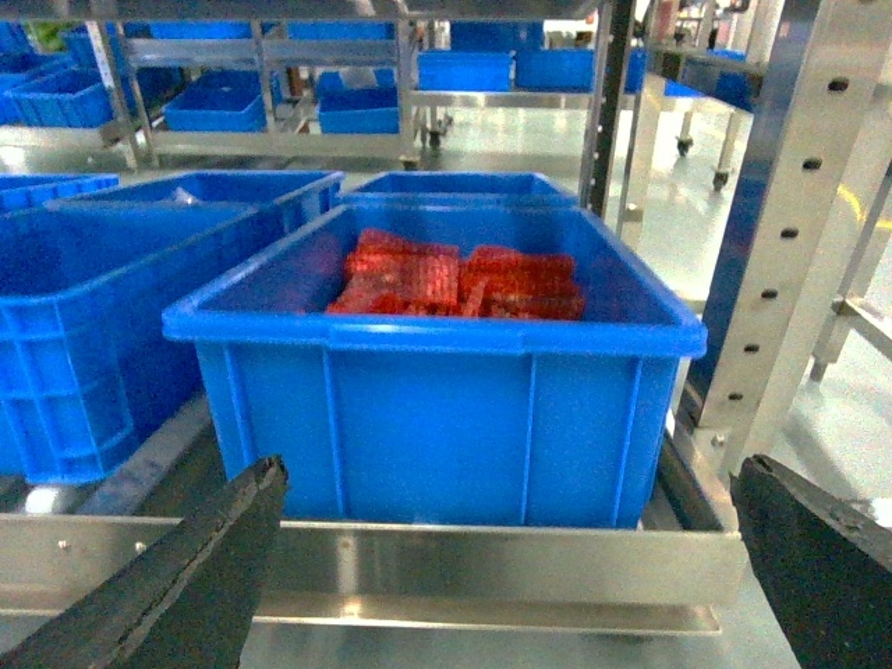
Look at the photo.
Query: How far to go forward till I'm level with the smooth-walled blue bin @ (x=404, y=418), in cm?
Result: about 22.4 centimetres
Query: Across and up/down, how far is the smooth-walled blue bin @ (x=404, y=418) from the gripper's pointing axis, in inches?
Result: left 1.8 inches and down 6.3 inches
